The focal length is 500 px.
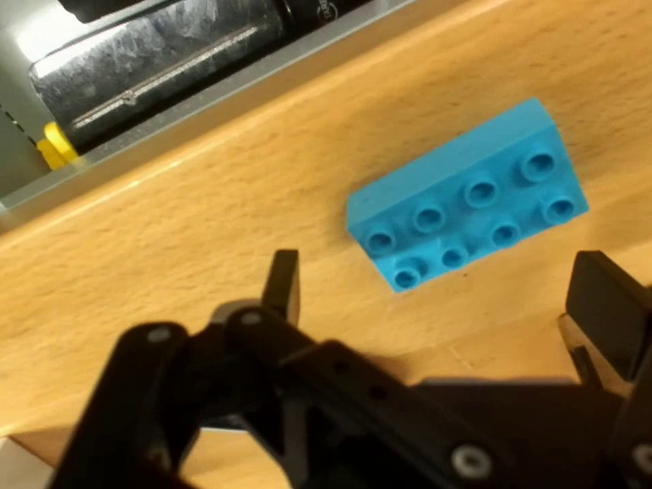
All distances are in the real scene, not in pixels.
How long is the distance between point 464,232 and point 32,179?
1.020 feet

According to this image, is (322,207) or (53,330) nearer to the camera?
(322,207)

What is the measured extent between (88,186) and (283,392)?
0.453ft

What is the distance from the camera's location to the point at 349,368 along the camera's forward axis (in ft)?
0.293

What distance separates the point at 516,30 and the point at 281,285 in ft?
0.327

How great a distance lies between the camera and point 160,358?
9.9 centimetres

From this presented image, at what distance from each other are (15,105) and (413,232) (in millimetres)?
323

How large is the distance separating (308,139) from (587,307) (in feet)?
0.335

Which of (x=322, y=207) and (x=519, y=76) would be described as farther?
(x=322, y=207)

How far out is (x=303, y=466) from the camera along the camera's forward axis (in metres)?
0.099

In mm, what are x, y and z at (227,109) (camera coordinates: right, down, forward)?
(-35, -49, 181)

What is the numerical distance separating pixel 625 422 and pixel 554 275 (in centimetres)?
13.3

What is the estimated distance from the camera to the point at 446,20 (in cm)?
14.3

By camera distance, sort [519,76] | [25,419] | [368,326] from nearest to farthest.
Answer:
[519,76] → [368,326] → [25,419]

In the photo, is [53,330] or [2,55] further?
[2,55]

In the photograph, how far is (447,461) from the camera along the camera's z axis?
0.066m

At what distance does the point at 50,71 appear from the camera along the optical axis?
0.308 m

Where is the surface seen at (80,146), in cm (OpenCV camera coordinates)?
(-15.9, -6.4, 33.1)

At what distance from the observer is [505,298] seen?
20.5 cm

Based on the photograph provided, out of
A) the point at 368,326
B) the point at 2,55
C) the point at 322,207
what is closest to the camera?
the point at 322,207

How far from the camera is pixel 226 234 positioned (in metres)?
0.190

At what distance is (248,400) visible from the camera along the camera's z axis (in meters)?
0.117

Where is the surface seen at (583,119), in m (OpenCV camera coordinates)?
(0.083, -0.040, 0.158)
